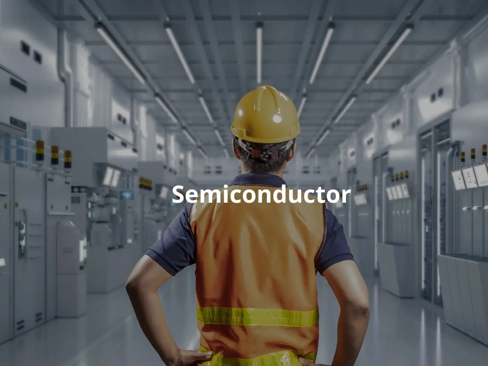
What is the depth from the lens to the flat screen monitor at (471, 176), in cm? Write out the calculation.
Edges: (466, 167), (472, 188)
True size across the view ≈ 29.0 cm
Size in pixels = √((472 - 466)² + (188 - 167)²) = 22 px
Focal length ≈ 480 px
Distance from the camera = focal length × true size / size in pixels = 480 × 29.0 / 22 = 632.7 cm
